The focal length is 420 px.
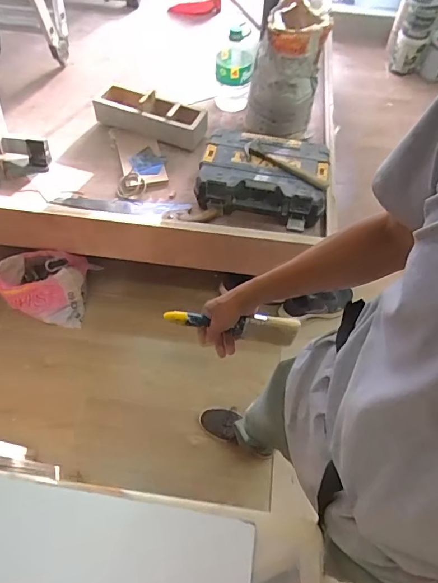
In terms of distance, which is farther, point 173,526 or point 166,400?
point 166,400

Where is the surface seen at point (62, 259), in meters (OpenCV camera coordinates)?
(-0.547, -0.111, 1.475)

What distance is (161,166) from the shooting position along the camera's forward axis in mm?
1436

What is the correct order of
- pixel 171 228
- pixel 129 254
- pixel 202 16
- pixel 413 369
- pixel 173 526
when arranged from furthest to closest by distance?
pixel 202 16
pixel 129 254
pixel 171 228
pixel 173 526
pixel 413 369

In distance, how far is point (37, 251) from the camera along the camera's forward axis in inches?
57.24

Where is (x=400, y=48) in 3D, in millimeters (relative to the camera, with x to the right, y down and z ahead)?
(946, -1268, 2203)

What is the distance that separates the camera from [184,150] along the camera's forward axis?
1495 mm

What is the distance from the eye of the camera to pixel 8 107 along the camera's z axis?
142.2 cm

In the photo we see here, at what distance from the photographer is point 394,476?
33.7 cm

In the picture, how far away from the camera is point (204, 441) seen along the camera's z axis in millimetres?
1348

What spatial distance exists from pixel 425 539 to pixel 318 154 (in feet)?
4.11

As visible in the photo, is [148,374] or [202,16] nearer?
[148,374]

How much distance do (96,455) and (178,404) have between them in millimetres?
292

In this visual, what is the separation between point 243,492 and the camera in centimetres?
130.1

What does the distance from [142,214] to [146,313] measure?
0.46 metres

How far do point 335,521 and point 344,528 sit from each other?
1.6 centimetres

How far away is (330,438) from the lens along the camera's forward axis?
0.44 metres

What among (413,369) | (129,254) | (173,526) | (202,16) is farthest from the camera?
(202,16)

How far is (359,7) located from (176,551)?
8.845 feet

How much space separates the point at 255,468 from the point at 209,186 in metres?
0.90

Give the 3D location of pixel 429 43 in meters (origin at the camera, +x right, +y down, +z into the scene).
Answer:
(1.092, -1.290, 2.190)

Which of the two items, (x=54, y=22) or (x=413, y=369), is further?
(x=54, y=22)

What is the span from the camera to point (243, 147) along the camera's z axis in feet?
4.41
